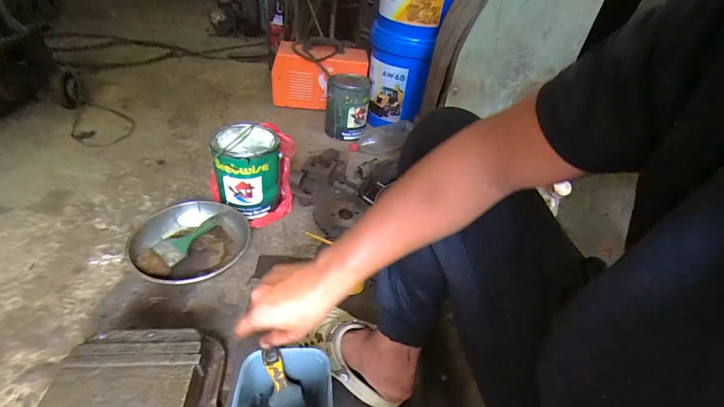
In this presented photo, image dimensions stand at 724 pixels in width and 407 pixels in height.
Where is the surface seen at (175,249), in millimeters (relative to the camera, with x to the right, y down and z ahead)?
(-436, 108, 757)

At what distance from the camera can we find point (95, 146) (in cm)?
117.0

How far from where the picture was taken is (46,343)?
0.603 meters

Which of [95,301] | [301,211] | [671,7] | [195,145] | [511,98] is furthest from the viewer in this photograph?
[195,145]

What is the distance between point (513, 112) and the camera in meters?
0.283

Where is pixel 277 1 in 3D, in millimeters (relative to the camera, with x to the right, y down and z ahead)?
(-483, -1155, 1854)

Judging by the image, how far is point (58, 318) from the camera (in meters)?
0.642

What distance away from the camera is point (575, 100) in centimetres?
24.0

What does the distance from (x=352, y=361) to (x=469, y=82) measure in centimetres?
68.4

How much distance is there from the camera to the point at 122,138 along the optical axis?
1.236 meters

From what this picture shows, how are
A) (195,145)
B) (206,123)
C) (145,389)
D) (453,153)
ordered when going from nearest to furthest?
(453,153)
(145,389)
(195,145)
(206,123)

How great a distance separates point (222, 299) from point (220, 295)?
0.012m

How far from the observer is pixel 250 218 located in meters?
0.884

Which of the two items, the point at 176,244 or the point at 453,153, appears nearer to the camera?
the point at 453,153

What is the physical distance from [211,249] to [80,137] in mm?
857

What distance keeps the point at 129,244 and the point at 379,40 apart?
3.570ft

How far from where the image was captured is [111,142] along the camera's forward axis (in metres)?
1.204

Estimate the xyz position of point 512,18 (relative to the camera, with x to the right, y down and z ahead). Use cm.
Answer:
(32.8, -40.3, 70.5)

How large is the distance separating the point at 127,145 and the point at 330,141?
75.6 centimetres

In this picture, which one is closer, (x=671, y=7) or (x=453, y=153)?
(x=671, y=7)

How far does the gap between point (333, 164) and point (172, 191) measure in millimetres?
505

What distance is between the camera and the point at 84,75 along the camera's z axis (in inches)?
68.70

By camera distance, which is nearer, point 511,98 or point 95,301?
point 95,301
